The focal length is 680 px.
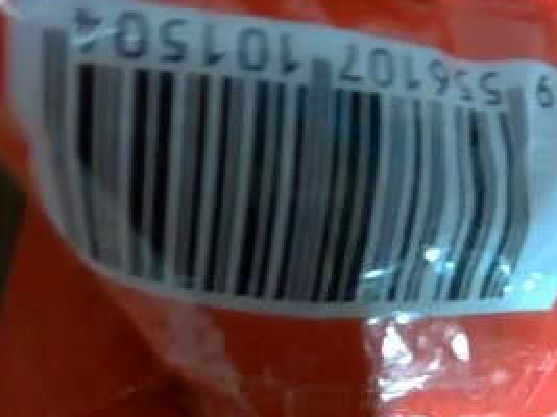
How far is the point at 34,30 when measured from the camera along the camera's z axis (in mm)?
62

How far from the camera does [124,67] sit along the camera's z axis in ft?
0.20

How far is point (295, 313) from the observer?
0.225ft

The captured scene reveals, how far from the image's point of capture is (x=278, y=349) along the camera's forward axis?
0.07m

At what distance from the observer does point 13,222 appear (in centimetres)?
8.3

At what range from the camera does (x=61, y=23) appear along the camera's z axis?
0.203 ft

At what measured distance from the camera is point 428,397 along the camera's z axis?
3.12 inches
